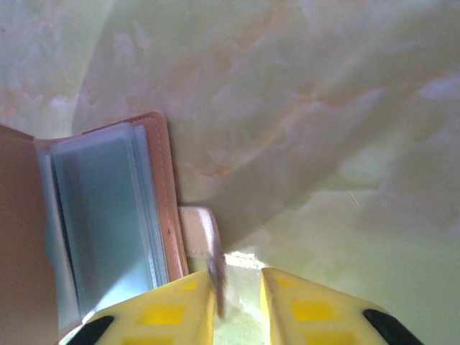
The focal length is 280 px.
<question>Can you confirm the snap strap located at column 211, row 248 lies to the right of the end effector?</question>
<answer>no</answer>
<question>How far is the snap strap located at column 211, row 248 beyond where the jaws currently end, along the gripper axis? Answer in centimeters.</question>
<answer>That'd be 2.2 centimeters.</answer>
